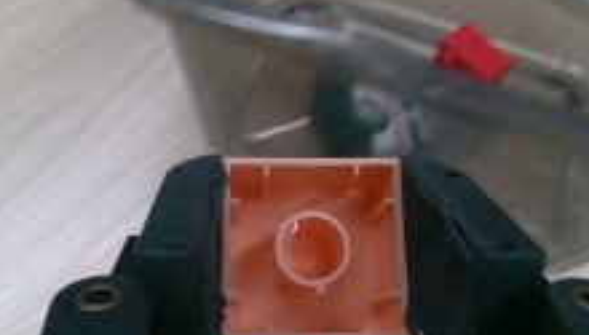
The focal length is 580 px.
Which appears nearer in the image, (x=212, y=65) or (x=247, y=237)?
(x=247, y=237)

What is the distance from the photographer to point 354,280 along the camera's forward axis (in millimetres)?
110

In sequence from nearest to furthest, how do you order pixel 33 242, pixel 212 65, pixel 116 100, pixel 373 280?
pixel 373 280 < pixel 212 65 < pixel 33 242 < pixel 116 100

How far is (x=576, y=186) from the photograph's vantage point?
196 mm

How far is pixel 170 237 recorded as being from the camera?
7.9cm

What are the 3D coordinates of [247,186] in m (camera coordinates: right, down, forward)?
(-0.009, 0.004, 0.114)

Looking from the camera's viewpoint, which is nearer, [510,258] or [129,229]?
[510,258]

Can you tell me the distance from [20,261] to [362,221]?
0.674 feet

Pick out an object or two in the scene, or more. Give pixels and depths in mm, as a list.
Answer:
- orange brick (314,247): 111 mm

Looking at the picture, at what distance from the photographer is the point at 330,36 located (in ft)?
0.551

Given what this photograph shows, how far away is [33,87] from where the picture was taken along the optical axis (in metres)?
0.306

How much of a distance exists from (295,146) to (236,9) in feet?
0.439

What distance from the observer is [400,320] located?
102mm

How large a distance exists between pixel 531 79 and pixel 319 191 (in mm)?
250

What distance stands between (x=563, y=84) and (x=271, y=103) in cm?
16.1

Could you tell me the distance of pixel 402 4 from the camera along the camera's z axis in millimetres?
348

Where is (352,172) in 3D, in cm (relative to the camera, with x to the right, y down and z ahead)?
(1.1, 0.1, 11.0)

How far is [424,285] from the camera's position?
0.092m
